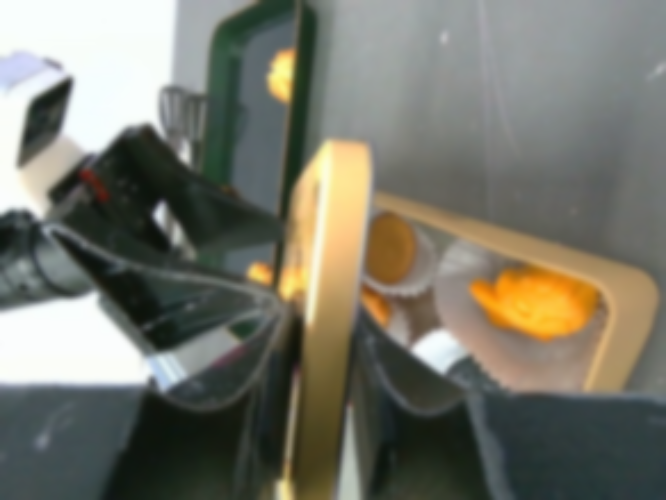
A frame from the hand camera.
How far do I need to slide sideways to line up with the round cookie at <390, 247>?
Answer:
4.0cm to the right
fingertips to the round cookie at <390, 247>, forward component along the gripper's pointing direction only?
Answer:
around 8.4cm
